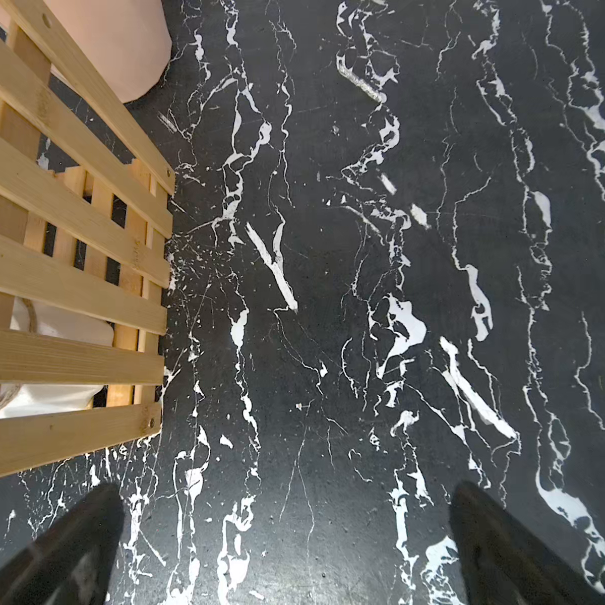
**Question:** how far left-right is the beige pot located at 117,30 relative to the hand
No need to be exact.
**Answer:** left 0.13 m

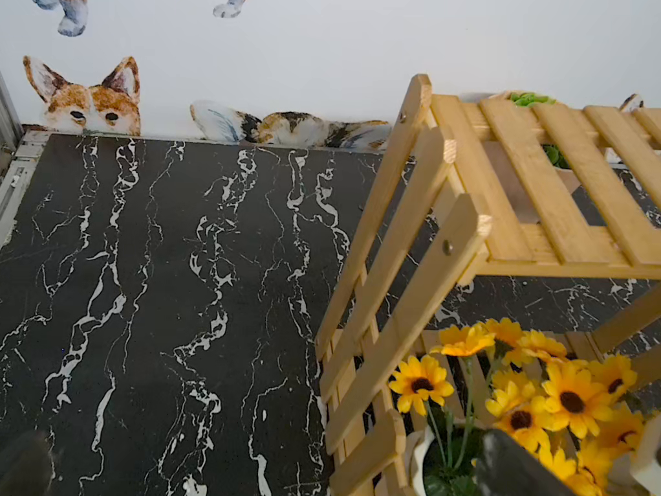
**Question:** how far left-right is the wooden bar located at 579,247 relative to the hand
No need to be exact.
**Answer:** right 0.12 m

